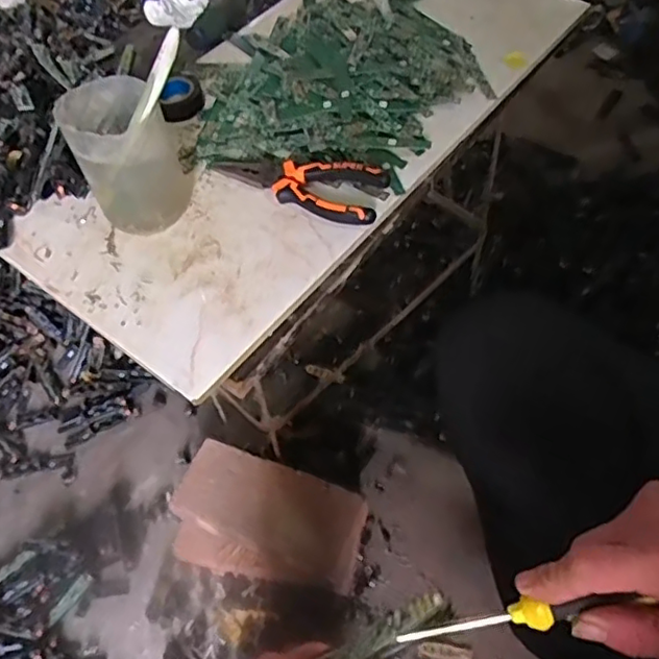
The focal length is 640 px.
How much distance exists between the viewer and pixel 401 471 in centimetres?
86.0

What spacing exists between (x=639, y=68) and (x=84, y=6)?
1159mm

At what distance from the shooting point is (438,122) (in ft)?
1.96

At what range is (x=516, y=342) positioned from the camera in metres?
0.46

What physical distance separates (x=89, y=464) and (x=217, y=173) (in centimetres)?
51.7

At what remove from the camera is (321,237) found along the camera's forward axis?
0.53 m

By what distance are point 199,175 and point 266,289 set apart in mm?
150

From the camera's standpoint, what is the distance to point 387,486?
0.85 m

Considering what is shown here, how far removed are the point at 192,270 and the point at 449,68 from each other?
0.34m

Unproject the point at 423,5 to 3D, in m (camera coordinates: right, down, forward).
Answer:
(0.105, -0.359, 0.712)

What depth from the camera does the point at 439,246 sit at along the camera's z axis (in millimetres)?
1032

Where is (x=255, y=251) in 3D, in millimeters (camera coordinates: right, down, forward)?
(-60, -64, 526)

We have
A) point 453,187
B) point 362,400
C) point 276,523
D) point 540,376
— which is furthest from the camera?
point 453,187

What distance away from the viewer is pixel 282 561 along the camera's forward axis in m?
0.73

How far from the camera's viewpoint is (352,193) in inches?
22.17

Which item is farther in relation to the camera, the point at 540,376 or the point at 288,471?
the point at 288,471

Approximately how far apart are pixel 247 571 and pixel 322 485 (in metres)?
0.14

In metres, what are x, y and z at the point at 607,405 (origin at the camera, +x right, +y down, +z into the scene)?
(0.192, 0.052, 0.444)

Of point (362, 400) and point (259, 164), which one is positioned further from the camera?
point (362, 400)

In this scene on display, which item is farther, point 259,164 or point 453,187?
point 453,187

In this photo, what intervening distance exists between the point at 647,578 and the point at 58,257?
0.48 meters

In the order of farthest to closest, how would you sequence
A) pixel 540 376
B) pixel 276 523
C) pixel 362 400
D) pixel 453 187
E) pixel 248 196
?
pixel 453 187
pixel 362 400
pixel 276 523
pixel 248 196
pixel 540 376

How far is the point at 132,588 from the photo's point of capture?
0.80 m
